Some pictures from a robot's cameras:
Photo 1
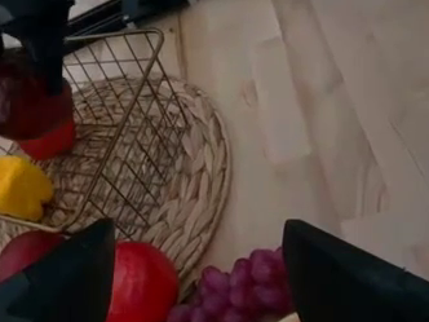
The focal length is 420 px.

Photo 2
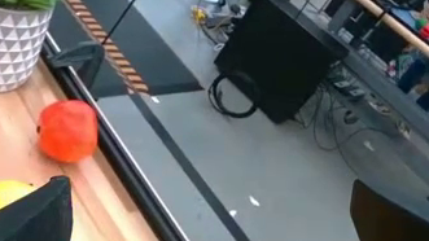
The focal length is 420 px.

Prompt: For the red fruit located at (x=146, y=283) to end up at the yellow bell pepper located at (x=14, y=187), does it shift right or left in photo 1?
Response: left

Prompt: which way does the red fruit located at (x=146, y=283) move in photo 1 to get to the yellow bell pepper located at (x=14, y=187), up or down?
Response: up

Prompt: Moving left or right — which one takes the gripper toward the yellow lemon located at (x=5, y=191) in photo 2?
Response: left

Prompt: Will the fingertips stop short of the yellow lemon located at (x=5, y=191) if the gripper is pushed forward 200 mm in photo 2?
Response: yes

